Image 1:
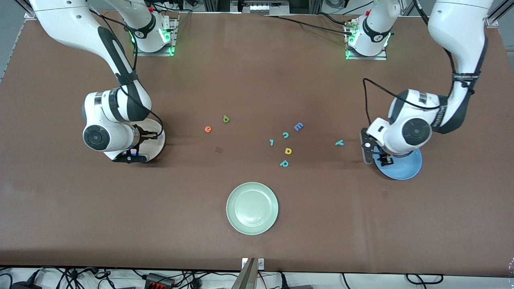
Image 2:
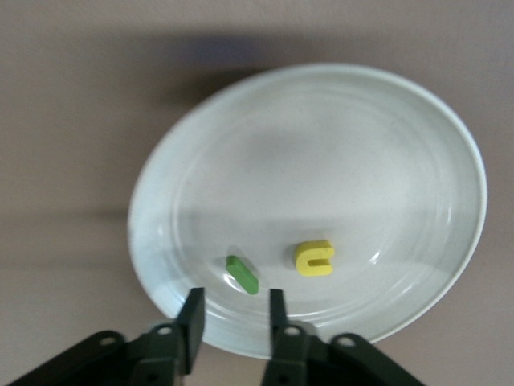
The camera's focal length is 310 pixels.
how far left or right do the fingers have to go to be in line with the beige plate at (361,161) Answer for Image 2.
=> right by 6.7 cm
